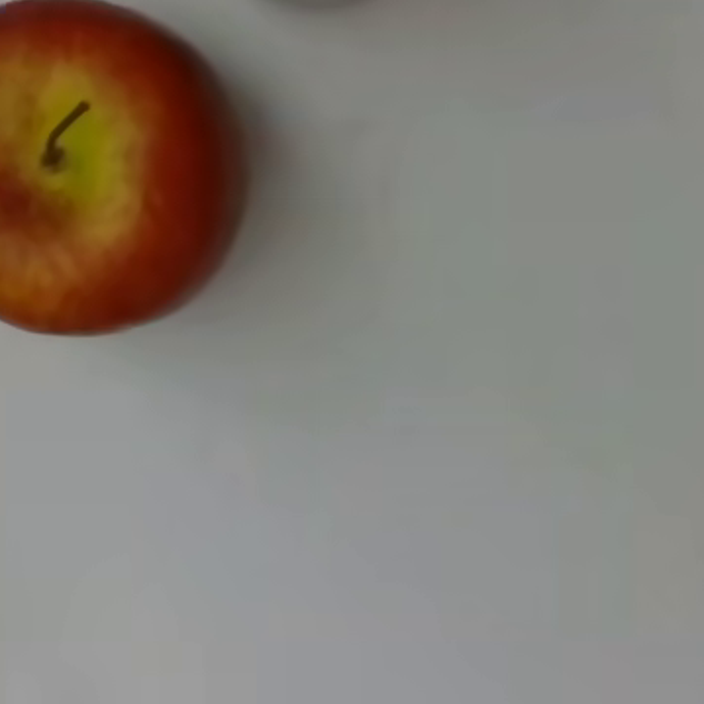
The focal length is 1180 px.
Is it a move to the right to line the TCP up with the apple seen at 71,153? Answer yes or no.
No
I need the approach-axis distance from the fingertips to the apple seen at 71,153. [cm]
~14.3 cm
